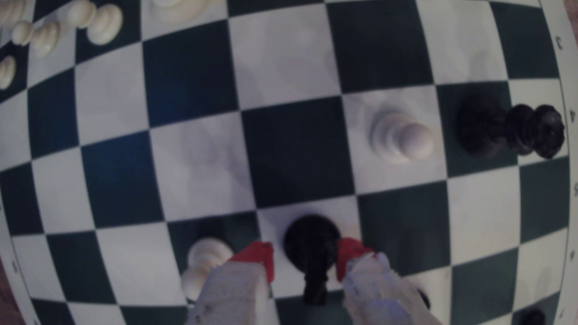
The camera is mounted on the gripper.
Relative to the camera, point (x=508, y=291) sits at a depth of 6 inches.
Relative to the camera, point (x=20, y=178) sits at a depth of 5 inches.
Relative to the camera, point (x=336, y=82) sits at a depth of 5 inches.
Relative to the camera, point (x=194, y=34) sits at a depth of 5 inches.
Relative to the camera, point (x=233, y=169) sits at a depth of 5 inches.
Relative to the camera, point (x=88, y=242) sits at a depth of 5 inches.
